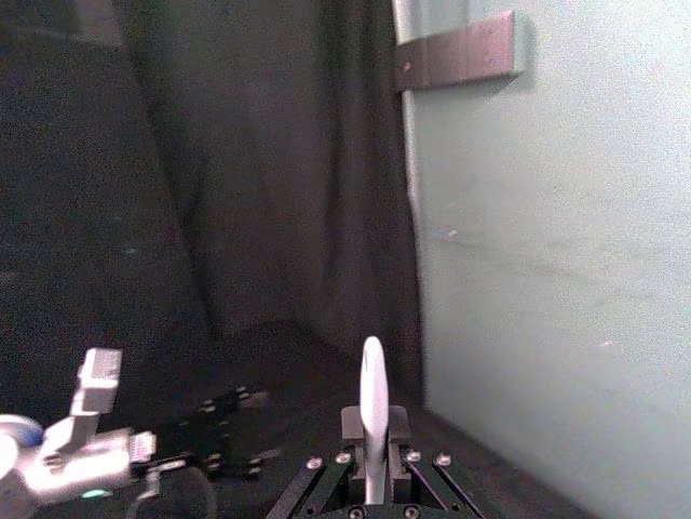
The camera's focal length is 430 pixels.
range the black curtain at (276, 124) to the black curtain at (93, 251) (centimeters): 42
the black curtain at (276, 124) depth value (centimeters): 85
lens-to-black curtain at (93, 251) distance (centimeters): 77
